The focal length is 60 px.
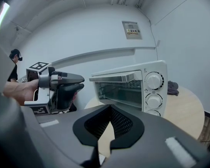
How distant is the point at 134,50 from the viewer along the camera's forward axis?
3.652 feet

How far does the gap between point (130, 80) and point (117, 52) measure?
1.25 meters

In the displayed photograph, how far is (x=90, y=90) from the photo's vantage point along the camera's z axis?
1.33m

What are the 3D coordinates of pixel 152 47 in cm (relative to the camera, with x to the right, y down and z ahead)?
(119.9, -90.6, 103.1)

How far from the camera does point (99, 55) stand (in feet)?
3.89

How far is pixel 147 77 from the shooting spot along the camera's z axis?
0.14 m

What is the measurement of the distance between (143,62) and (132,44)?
0.50 m

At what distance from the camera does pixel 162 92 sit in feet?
0.37

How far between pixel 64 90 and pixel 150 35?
1979mm

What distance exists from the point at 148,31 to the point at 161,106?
6.217 feet

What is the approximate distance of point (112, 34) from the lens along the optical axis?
970 millimetres

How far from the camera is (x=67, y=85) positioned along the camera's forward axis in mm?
171

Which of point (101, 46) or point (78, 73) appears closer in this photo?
point (101, 46)

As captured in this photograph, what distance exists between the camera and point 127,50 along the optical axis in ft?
3.83

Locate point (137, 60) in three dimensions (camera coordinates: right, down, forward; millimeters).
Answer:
(735, -533, 1129)

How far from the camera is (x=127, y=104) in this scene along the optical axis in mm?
273

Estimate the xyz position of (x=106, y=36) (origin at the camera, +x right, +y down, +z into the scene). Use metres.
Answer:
(0.010, -0.987, 0.979)

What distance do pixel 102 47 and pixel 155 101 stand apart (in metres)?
1.21

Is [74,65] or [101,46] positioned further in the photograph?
[74,65]

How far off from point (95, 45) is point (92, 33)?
1.004ft

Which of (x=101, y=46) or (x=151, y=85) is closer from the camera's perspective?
(x=151, y=85)
